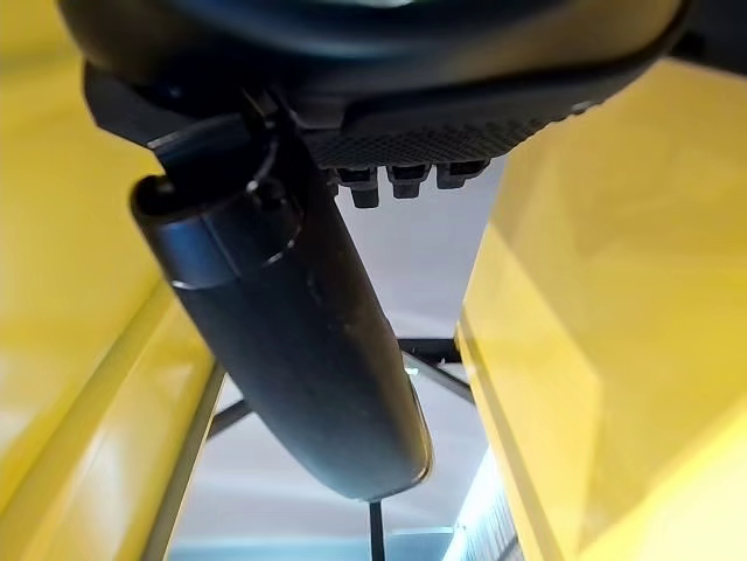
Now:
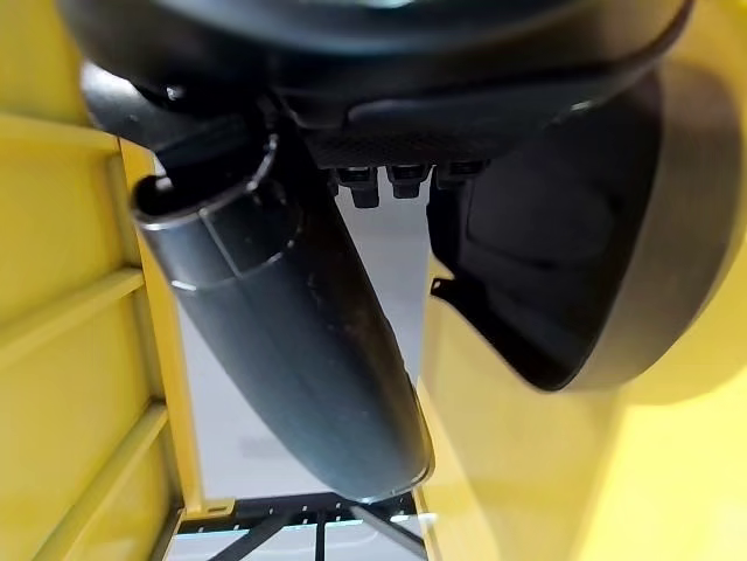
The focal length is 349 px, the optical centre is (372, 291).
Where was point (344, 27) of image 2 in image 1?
on the gripper
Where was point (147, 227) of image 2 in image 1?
on the gripper
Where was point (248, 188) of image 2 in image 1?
on the gripper
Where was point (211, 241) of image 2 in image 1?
on the gripper
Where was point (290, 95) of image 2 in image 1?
on the gripper
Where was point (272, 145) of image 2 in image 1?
on the gripper
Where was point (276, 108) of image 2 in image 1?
on the gripper
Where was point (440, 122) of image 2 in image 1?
on the gripper
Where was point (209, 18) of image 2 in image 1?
on the gripper
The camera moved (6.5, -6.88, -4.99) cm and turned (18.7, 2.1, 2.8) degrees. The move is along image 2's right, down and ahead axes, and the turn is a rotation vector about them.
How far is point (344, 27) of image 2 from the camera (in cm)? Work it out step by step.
Same point in image 1: it moves with the camera, so can't triangulate
Depth by eye ~ 4.0 cm
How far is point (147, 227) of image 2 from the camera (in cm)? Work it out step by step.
Same point in image 1: it moves with the camera, so can't triangulate
Depth by eye ~ 5.1 cm
